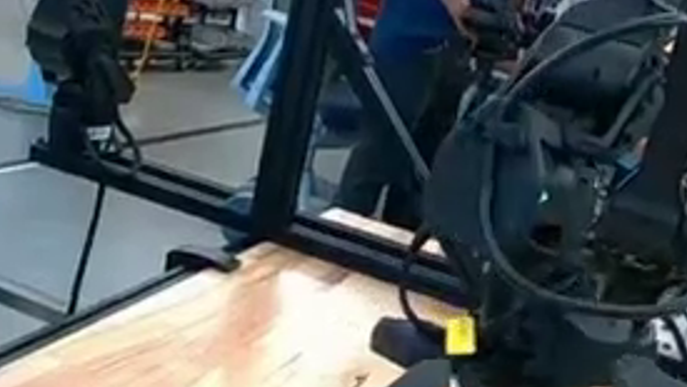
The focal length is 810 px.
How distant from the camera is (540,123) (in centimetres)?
39.5

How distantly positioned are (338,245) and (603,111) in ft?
1.40

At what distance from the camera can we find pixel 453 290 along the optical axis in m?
0.77

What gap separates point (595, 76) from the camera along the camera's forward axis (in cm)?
42.1

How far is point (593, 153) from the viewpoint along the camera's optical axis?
41.0 cm

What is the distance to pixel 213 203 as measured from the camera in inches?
33.18

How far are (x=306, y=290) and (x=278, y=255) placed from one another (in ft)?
0.27

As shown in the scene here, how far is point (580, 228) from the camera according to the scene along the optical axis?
1.320 ft

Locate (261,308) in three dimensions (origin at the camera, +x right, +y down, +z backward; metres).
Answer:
(-0.065, 0.094, -0.662)

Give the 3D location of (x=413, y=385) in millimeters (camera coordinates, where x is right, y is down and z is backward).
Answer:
(8, 22, -90)

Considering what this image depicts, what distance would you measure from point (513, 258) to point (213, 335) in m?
0.28

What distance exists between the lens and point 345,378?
0.57 metres

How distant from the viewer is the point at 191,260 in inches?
29.14

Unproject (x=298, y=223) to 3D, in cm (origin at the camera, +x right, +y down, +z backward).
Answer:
(-4.4, 3.3, -86.7)

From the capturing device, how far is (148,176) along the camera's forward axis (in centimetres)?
87.0

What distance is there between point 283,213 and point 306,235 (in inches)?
1.32

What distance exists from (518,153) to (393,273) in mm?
408
